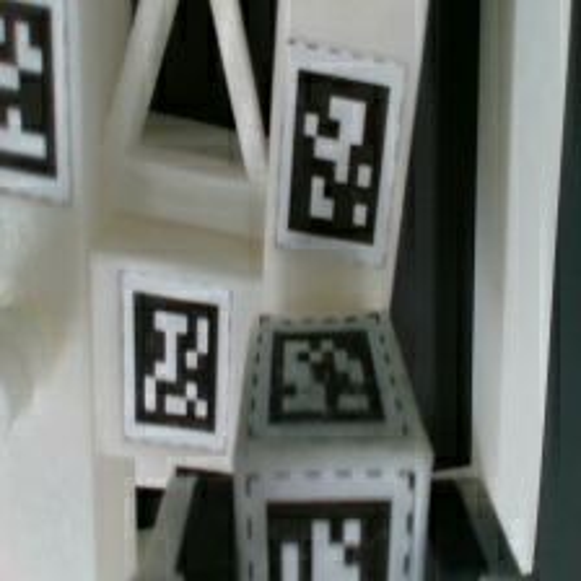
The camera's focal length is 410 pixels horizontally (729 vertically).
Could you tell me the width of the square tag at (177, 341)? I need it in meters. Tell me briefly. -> Around 0.026 metres across.
